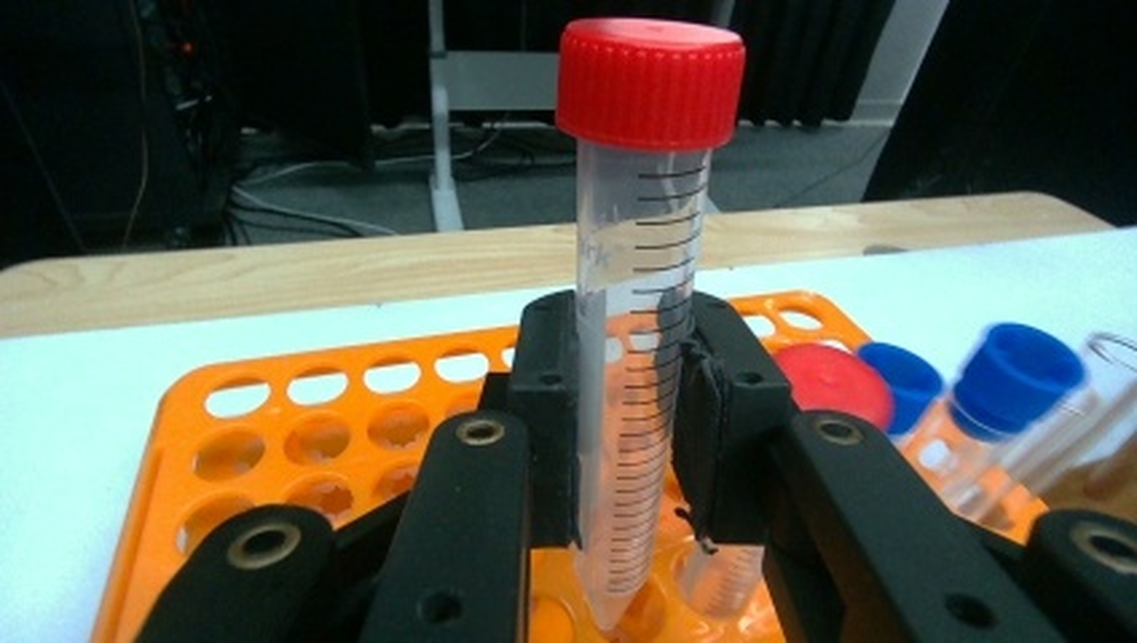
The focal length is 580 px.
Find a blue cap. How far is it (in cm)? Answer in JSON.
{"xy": [1025, 368], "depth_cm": 10.4}
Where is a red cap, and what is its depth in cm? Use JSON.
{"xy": [650, 81], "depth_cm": 6.3}
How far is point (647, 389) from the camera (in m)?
0.084
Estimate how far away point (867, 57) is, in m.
2.262
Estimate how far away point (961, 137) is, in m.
1.229
